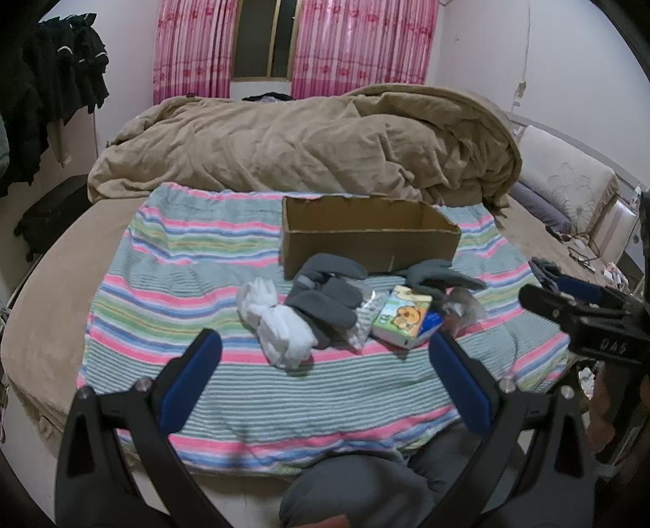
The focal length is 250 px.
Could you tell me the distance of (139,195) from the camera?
49.7 centimetres

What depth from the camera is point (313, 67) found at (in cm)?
204.9

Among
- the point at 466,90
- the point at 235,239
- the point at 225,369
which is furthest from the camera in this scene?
the point at 466,90

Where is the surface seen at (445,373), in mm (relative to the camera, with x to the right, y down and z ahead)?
(53, 48, 91)

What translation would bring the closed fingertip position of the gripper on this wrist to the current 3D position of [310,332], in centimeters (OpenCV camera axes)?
(-1.1, 2.5, 7.7)

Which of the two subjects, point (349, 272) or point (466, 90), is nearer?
point (349, 272)

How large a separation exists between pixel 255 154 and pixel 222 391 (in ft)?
1.589

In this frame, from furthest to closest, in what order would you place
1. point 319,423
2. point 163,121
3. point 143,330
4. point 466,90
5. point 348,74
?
1. point 348,74
2. point 163,121
3. point 466,90
4. point 143,330
5. point 319,423

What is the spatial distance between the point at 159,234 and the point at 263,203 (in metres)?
0.201

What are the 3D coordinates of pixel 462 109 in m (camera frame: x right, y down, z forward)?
(0.338, -0.372, 0.450)

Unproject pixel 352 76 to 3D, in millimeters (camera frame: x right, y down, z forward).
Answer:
(326, -2048, 2175)

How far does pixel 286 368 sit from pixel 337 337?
63mm

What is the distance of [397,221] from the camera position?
1.410 ft

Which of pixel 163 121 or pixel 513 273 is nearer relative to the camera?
pixel 513 273

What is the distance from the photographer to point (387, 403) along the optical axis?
20.6cm

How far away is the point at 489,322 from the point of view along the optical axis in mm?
299

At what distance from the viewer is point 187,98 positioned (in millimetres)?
622

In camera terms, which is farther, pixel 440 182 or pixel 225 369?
pixel 440 182

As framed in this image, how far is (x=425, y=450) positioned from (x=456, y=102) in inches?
26.79

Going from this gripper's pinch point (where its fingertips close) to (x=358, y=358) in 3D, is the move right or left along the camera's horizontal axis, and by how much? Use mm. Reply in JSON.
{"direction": "right", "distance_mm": 36}

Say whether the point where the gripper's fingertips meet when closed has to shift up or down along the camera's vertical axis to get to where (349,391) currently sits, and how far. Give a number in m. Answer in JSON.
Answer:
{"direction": "down", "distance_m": 0.085}

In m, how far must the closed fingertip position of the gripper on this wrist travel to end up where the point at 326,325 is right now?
0.121

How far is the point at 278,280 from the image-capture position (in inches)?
12.51

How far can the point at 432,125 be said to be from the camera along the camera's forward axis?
20.57 inches

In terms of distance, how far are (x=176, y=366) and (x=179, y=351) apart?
7.63 inches

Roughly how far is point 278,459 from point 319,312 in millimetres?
149

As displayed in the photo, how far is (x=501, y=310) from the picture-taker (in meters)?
0.338
